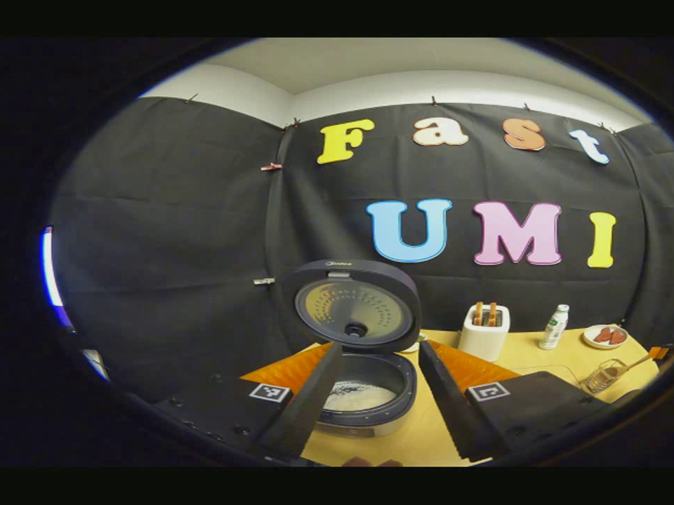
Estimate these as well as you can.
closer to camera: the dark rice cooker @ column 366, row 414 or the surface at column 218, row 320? The dark rice cooker @ column 366, row 414
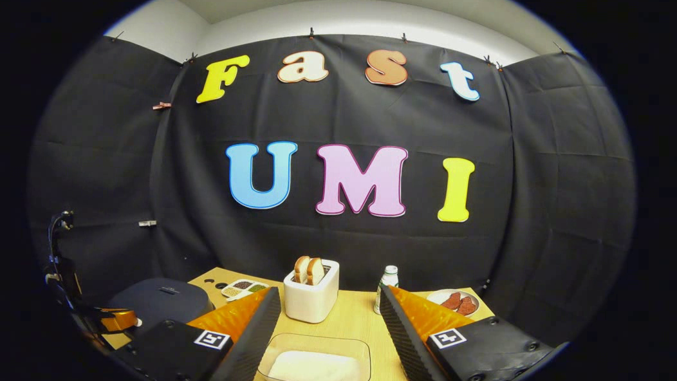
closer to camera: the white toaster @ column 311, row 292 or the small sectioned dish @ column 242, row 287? The white toaster
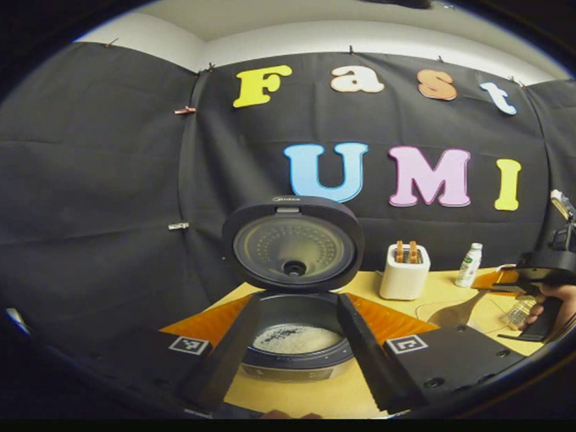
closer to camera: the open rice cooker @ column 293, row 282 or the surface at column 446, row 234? The open rice cooker @ column 293, row 282
